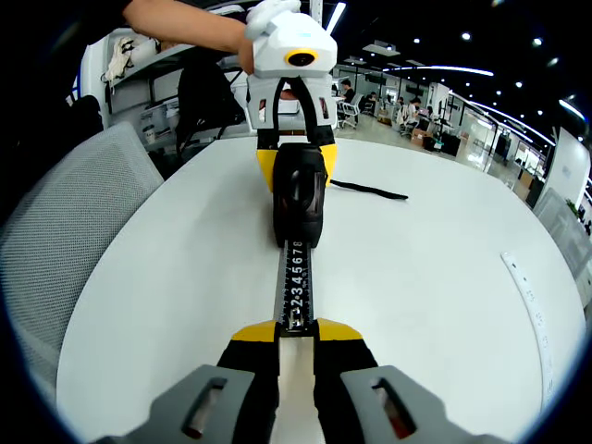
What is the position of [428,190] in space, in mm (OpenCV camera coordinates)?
(244, -74, 309)

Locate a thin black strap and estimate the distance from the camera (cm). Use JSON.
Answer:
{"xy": [369, 191], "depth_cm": 28.0}

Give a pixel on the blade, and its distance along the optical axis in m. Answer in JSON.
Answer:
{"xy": [297, 282], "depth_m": 0.143}

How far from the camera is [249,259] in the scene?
0.18 m

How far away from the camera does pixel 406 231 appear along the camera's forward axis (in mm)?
216

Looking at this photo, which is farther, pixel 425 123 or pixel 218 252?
pixel 425 123

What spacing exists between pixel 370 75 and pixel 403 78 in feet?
3.45

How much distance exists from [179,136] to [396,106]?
5839mm

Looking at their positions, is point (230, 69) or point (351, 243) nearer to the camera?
point (351, 243)

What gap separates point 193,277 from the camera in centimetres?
15.8

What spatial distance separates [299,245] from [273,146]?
0.10 m

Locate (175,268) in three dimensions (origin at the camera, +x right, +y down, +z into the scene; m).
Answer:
(-0.123, 0.039, 0.163)

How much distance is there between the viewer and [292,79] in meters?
0.16

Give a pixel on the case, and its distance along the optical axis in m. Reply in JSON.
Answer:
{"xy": [301, 192], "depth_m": 0.157}

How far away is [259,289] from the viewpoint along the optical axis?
155 millimetres

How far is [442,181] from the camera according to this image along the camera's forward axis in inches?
13.85

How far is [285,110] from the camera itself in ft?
3.40

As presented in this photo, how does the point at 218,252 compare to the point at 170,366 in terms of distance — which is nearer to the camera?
the point at 170,366

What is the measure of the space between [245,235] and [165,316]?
0.386 feet

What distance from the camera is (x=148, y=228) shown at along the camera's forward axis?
20.5 cm
